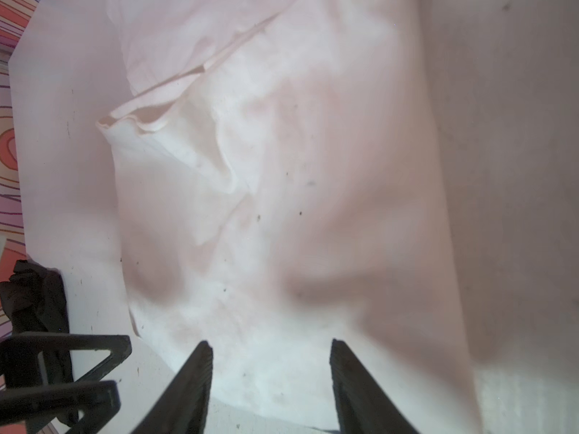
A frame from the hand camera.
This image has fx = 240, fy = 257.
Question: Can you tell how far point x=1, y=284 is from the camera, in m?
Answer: The depth is 0.442 m.

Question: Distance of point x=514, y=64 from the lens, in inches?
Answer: Estimated at 3.7 in.

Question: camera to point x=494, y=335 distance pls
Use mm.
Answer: Maybe 104 mm.

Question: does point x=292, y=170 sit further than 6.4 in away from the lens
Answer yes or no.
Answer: no

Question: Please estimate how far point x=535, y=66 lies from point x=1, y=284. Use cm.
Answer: I'd say 77.3 cm.

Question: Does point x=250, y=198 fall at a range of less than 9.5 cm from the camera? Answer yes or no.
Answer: no

